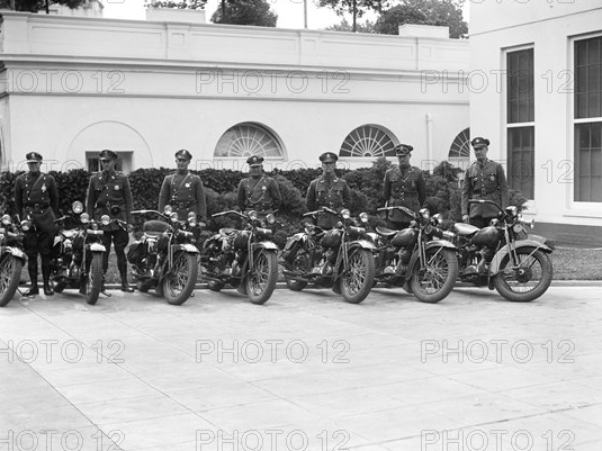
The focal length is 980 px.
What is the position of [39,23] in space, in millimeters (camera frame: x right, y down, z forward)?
(-6421, -4982, 24119)

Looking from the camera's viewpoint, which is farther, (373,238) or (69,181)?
(69,181)

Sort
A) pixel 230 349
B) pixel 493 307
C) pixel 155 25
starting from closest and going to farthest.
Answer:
pixel 230 349 → pixel 493 307 → pixel 155 25

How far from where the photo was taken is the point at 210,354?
8.90 meters

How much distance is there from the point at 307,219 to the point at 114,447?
26.9ft

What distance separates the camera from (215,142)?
26337 mm

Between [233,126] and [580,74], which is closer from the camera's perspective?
[580,74]

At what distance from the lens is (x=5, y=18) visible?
934 inches

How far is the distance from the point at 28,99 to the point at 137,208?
16.9 ft

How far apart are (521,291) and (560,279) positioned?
6.63 ft

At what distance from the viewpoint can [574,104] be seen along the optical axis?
737 inches

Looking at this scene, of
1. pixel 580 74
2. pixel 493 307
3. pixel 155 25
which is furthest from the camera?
pixel 155 25

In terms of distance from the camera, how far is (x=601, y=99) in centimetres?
1812

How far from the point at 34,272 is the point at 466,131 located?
18.8 meters

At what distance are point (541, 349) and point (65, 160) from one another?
17899 millimetres

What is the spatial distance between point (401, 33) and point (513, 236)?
58.4 ft

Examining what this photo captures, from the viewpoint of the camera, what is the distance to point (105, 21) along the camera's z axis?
2500 cm

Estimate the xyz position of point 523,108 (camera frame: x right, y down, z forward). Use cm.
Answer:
(460, -242, 2019)

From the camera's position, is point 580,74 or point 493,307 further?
point 580,74

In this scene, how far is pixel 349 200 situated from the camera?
1364 centimetres

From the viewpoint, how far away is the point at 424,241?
1213 cm

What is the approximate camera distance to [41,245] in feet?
41.6

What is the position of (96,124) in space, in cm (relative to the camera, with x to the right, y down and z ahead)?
(-519, -257, 2485)
